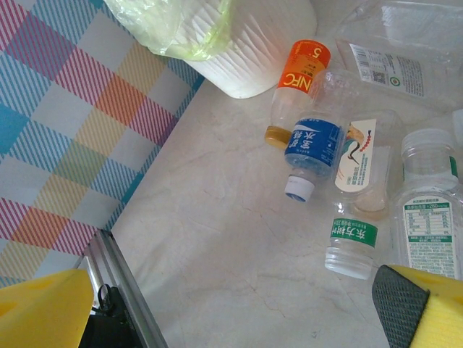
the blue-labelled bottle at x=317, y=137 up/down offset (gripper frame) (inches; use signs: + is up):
-1.2
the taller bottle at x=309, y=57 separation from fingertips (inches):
14.5
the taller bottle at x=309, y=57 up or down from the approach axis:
up
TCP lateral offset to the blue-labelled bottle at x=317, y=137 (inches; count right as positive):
3.8
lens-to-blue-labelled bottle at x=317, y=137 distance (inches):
12.4
